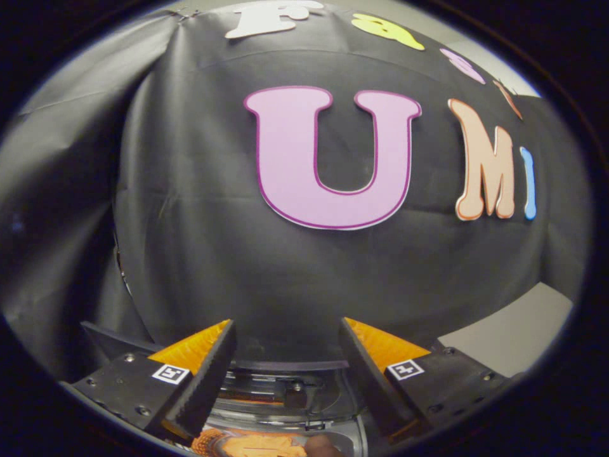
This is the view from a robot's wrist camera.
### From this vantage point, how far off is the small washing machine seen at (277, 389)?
12 centimeters

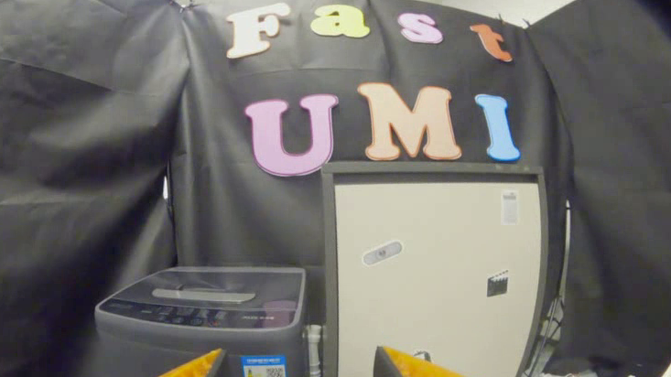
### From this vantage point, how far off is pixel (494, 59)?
86 centimeters

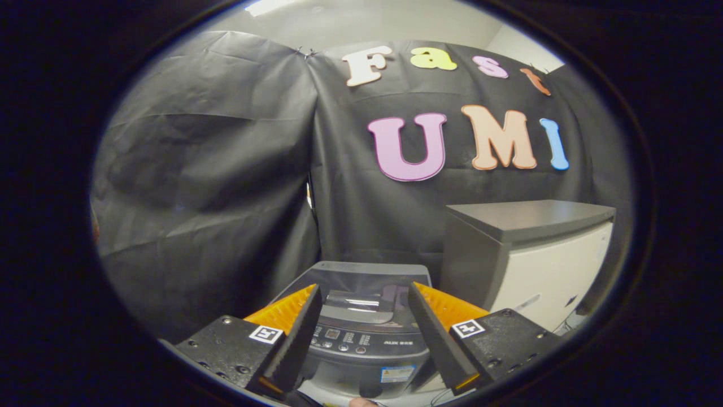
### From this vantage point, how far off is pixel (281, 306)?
10 centimeters

